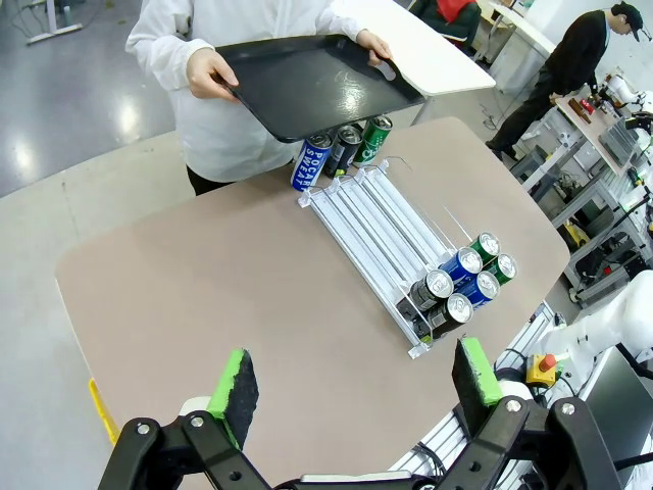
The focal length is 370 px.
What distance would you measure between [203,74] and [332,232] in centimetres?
38.1

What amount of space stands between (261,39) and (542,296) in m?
0.886

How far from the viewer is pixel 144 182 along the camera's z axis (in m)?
1.688

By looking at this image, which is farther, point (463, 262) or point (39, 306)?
point (39, 306)

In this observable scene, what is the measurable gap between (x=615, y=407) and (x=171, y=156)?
2265 mm

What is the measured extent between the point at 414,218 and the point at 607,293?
7.251ft

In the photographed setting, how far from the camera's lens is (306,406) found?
1.820ft

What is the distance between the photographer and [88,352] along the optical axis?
474 mm

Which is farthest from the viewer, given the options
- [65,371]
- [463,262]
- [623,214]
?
[623,214]

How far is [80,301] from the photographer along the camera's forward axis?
0.503 metres

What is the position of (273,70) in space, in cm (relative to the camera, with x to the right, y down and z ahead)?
(-10.7, -34.6, 60.1)

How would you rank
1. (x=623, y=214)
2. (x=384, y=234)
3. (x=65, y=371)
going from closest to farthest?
1. (x=384, y=234)
2. (x=65, y=371)
3. (x=623, y=214)

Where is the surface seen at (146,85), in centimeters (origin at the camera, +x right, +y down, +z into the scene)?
(-126.1, -119.4, 207.0)

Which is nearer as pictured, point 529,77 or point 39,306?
point 39,306

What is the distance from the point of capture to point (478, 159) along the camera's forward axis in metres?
1.031

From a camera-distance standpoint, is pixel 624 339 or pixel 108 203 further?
pixel 108 203

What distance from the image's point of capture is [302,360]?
588 millimetres

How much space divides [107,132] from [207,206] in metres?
1.698

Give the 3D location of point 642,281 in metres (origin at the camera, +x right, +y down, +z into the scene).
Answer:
(0.752, 0.047, 0.670)

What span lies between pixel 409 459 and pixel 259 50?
2.887 feet

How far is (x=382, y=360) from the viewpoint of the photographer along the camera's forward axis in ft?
2.078

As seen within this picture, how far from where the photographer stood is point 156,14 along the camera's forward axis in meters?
0.512

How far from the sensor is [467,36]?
242.4 centimetres
